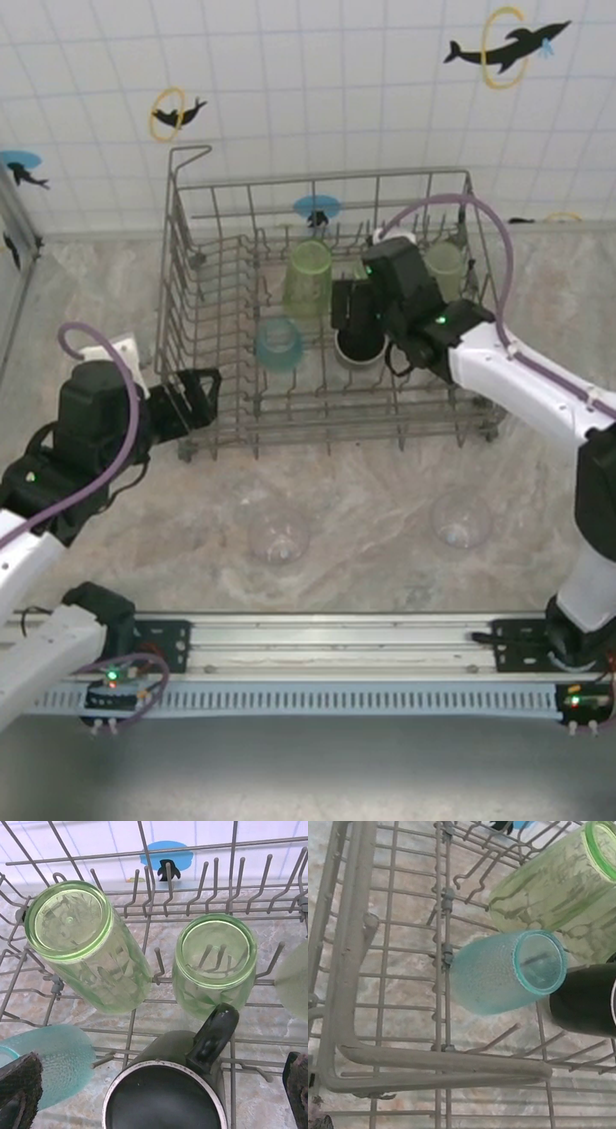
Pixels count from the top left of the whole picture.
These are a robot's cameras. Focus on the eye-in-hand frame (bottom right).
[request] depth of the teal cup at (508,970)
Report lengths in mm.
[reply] Approximately 276 mm.
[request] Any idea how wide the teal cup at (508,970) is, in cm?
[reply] Approximately 6.6 cm.
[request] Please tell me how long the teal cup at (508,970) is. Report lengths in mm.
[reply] Approximately 114 mm.
